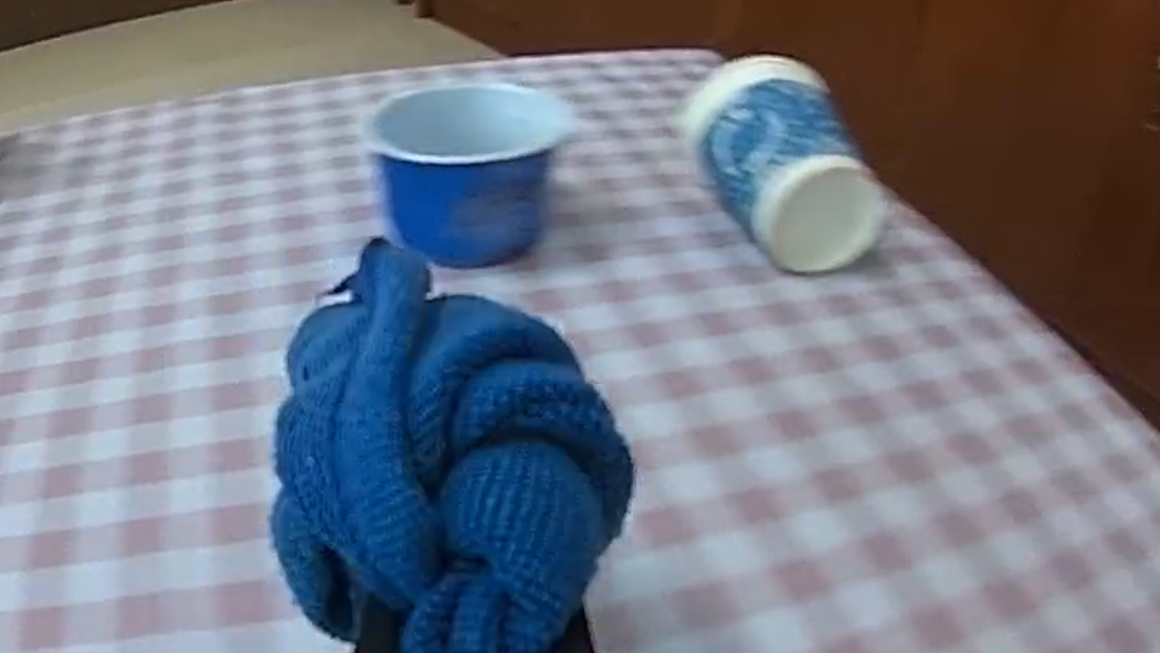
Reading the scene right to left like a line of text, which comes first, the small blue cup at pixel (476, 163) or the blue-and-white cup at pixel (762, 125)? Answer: the blue-and-white cup
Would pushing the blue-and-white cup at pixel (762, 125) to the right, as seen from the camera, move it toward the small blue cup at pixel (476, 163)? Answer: no
